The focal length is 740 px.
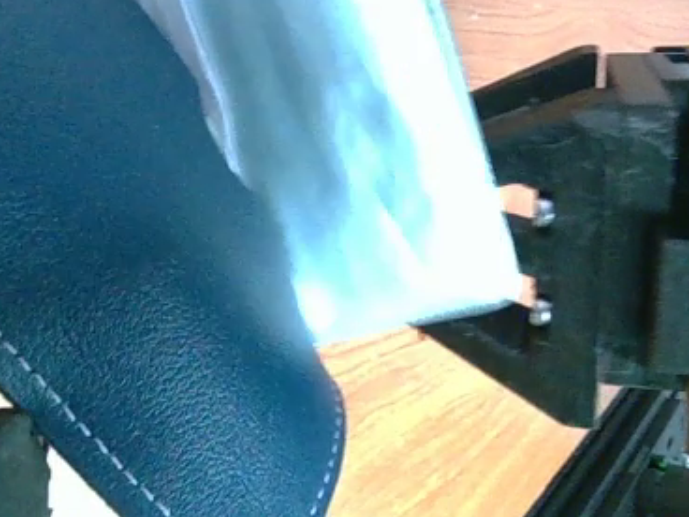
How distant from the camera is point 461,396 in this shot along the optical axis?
0.286m

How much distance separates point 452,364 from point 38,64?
0.682 feet

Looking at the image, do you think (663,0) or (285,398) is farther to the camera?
(663,0)

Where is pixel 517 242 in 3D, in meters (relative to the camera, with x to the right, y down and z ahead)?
(0.034, -0.003, 0.145)

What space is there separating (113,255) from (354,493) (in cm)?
15.5

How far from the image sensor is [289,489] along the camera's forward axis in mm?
111

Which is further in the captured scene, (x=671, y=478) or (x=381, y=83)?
(x=671, y=478)

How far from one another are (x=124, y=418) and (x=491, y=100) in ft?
0.442

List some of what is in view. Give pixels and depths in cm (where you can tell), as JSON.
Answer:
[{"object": "raised navy cover", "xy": [25, 201], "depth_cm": 9.2}, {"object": "clear sleeves", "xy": [324, 53]}]

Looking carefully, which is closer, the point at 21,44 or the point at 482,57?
the point at 21,44

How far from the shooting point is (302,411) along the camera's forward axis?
0.120 meters

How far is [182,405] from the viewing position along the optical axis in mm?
102

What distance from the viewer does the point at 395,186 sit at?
114 millimetres

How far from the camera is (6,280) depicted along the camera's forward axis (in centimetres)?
8.8

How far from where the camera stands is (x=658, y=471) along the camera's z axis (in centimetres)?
45.8

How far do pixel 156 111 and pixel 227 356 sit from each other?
0.040 metres

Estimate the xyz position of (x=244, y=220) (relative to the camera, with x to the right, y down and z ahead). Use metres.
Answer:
(-0.016, -0.006, 0.121)

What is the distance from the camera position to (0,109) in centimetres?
9.2
